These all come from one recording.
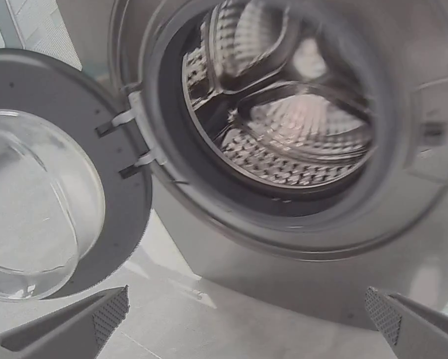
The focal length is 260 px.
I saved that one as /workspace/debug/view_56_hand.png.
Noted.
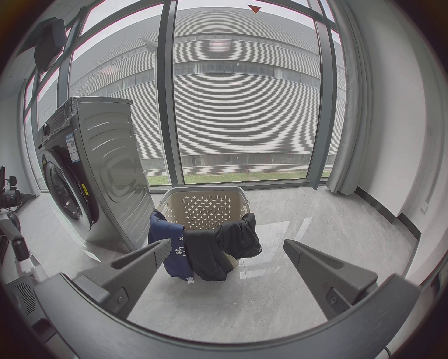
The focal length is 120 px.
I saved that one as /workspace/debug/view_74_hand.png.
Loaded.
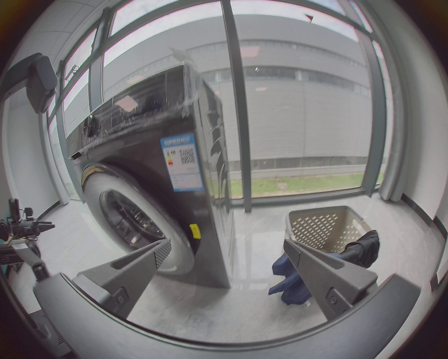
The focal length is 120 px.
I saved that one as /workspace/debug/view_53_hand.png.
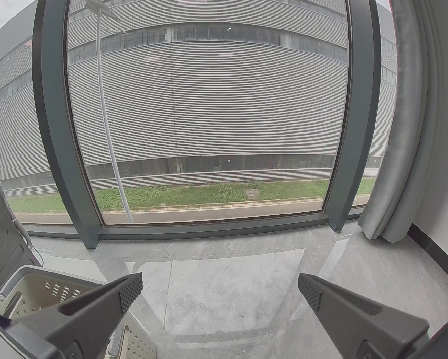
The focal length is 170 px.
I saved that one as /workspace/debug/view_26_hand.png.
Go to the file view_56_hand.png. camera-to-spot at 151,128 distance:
38.7cm.
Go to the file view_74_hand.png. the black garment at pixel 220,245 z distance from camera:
38.4cm.
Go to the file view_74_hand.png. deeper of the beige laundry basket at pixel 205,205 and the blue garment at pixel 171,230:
The beige laundry basket.
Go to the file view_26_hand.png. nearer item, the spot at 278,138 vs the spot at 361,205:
The spot at 278,138.
